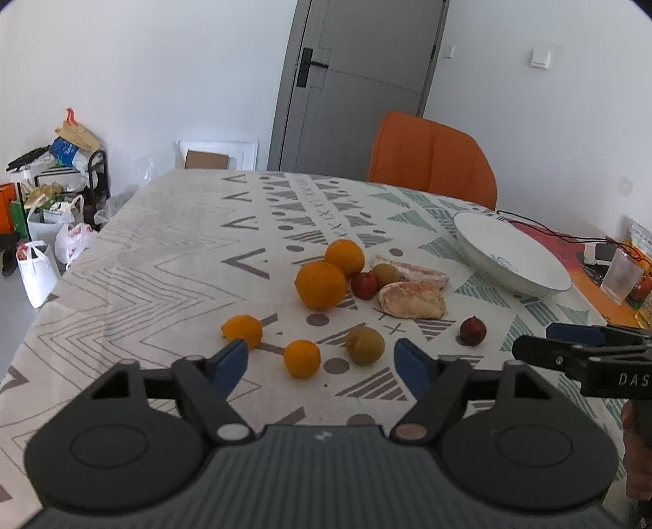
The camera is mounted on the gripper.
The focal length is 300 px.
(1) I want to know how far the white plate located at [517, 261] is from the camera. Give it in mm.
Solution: 404
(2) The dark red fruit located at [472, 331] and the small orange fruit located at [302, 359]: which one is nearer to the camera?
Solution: small orange fruit
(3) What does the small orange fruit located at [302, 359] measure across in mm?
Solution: 23
